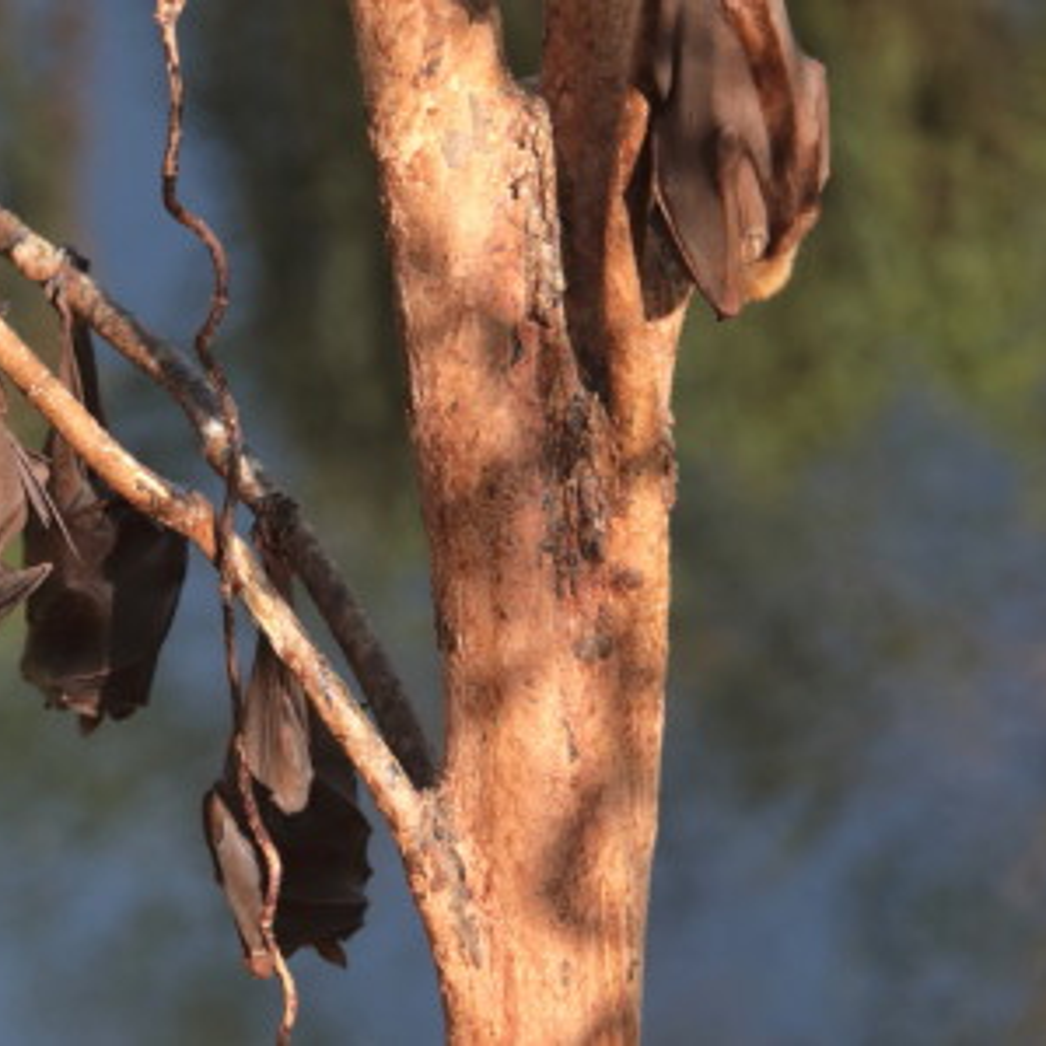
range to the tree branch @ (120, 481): 1971 millimetres
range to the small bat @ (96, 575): 2116 millimetres
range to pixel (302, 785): 2046 millimetres
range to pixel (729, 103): 1873 millimetres
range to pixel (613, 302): 1895 millimetres
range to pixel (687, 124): 1875 millimetres
